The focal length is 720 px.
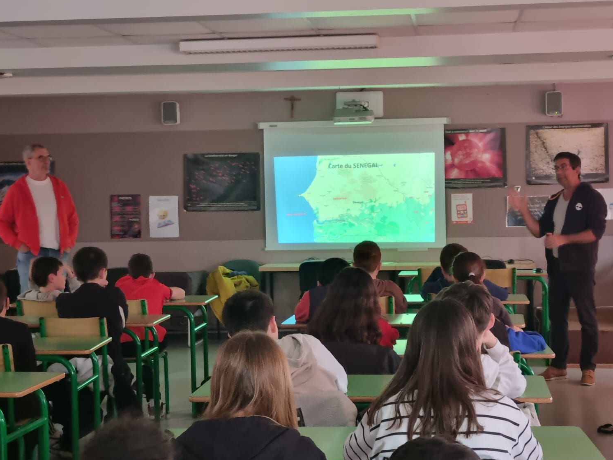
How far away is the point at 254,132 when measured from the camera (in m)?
8.10

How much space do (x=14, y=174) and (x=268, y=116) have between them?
121 inches

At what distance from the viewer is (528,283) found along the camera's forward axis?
7.45 meters

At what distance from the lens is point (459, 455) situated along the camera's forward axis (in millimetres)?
1152

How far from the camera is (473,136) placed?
7.79 m

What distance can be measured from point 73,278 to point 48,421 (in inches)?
91.0

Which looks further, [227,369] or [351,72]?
[351,72]

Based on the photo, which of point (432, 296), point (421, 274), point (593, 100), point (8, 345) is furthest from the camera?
point (593, 100)

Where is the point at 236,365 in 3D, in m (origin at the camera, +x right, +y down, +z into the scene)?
(-0.17, 0.33, 1.75)

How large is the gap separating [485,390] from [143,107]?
23.1 ft

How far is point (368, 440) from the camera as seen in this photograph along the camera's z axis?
1885 millimetres

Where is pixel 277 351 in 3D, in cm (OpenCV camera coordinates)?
(-7, 31, 180)

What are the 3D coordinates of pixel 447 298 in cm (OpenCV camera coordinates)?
(39, 19, 197)

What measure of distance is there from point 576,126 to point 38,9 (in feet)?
18.0

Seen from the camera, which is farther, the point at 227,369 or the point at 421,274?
the point at 421,274

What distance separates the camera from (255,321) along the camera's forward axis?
9.26 feet

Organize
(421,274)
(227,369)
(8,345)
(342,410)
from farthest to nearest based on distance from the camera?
(421,274)
(8,345)
(342,410)
(227,369)

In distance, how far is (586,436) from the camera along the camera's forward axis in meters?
2.15

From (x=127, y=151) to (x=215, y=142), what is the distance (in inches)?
41.5

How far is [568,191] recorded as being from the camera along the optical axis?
5.39 metres

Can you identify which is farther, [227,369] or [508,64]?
[508,64]

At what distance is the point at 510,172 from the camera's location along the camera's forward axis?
7767 mm

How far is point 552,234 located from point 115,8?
11.5 feet
